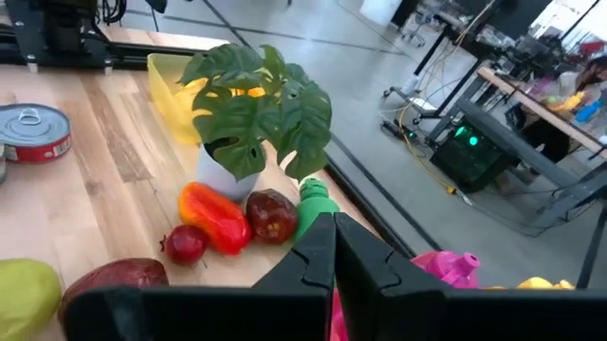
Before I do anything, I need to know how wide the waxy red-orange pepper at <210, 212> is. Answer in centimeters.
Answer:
I'd put it at 5.0 centimeters.
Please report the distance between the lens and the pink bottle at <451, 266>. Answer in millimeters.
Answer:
290 millimeters from the camera.
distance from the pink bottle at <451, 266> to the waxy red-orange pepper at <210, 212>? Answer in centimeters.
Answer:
roughly 28.0 centimeters
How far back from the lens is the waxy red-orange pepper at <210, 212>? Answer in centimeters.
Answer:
Close to 39.1 centimeters.
